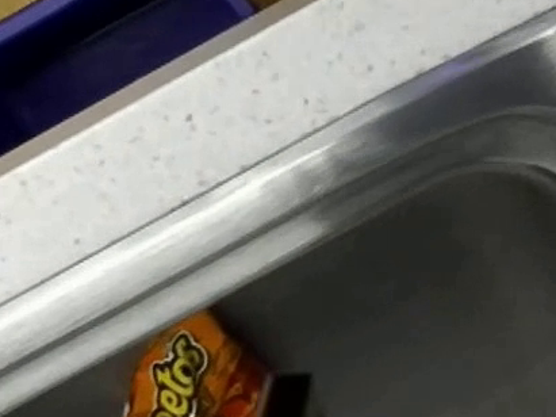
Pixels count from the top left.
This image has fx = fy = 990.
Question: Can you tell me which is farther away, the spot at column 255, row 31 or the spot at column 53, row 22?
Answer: The spot at column 53, row 22

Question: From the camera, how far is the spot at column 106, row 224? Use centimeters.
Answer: 36.8 cm

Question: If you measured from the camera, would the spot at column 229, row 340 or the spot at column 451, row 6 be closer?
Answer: The spot at column 451, row 6

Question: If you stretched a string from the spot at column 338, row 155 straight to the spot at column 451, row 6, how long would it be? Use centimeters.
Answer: 6.5 cm

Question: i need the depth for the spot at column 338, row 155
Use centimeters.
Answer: 35.9 cm

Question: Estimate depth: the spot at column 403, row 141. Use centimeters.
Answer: 35.9 cm

